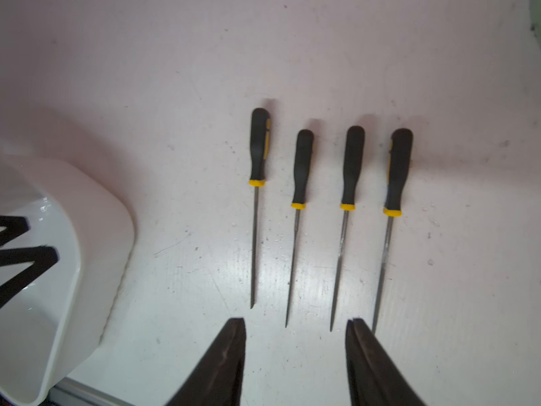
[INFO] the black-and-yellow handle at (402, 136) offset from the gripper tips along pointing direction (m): 0.106
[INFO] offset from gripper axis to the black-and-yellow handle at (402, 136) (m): 0.073 right; 0.054 up
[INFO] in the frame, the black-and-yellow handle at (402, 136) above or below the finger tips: above
